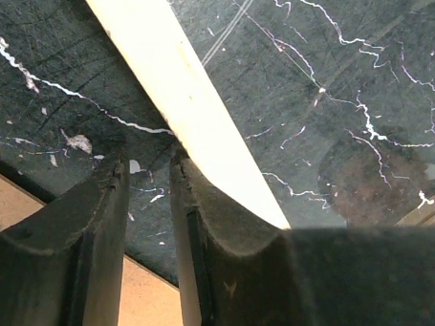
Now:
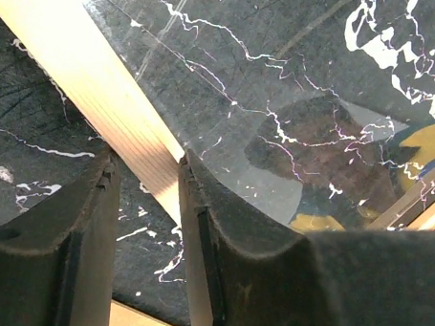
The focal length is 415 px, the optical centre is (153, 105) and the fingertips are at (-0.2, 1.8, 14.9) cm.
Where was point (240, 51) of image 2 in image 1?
[333, 33]
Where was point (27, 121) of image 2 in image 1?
[110, 91]
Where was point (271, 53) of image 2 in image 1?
[366, 37]
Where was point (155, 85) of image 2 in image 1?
[241, 63]
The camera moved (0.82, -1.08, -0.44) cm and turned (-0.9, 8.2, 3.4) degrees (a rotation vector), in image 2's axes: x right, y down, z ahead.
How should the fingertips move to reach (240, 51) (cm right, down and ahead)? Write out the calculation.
Match in image 1: (333, 33)
Lens distortion: small
Corrected for the turn = (333, 33) rotated by (0.9, -8.2, -3.4) degrees = (262, 22)
Disparity in y = 22 − 51 = -29 px
Pixels from centre = 22 − 105 = -83 px
Depth = (focal length × move down − pixels from centre × move ahead) / disparity = (415 × (-1.08) − (-83) × (-0.44)) / (-29) = (-448.2 − 36.52) / (-29) = -484.72 / (-29) = 16.7 cm
Right of the camera = (x − centre x) × depth / focal length = (240 − 153) × 16.7 / 415 = 3.5 cm
Down from the camera = (y − centre y) × depth / focal length = (51 − 105) × 16.7 / 415 = -2.2 cm
Offset = (right, down, depth) − fingertips = (3.5, -2.2, 16.7) − (-0.2, 1.8, 14.9) = (3.7, -4.0, 1.8) cm
If I closed now, would that point be between the fingertips? no
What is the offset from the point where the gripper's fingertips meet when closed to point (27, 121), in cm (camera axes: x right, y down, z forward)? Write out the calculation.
Match in image 1: (110, 91)
Lens distortion: small
Corrected for the turn = (110, 91) rotated by (0.9, -8.2, -3.4) degrees = (48, 88)
Disparity in y = 88 − 121 = -33 px
Pixels from centre = 88 − 105 = -17 px
Depth = (focal length × move down − pixels from centre × move ahead) / disparity = (415 × (-1.08) − (-17) × (-0.44)) / (-33) = (-448.2 − 7.48) / (-33) = -455.68 / (-33) = 13.8 cm
Right of the camera = (x − centre x) × depth / focal length = (27 − 153) × 13.8 / 415 = -4.2 cm
Down from the camera = (y − centre y) × depth / focal length = (121 − 105) × 13.8 / 415 = 0.5 cm
Offset = (right, down, depth) − fingertips = (-4.2, 0.5, 13.8) − (-0.2, 1.8, 14.9) = (-4.0, -1.3, -1.1) cm
If I closed now, would that point be between the fingertips? maybe
